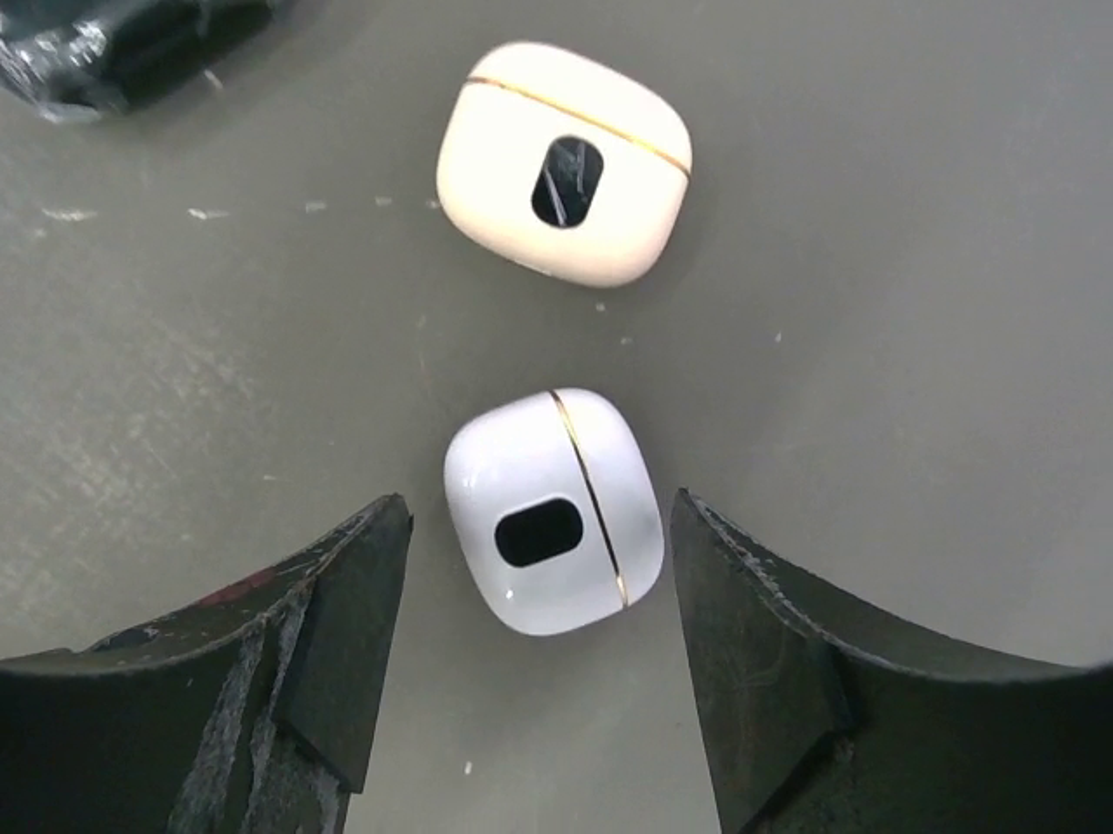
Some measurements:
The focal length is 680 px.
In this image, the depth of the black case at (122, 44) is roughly 12.6 centimetres.
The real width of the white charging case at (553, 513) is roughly 4.3 centimetres.
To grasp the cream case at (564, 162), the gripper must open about 5.1 centimetres.
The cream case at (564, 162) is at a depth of 14.0 centimetres.
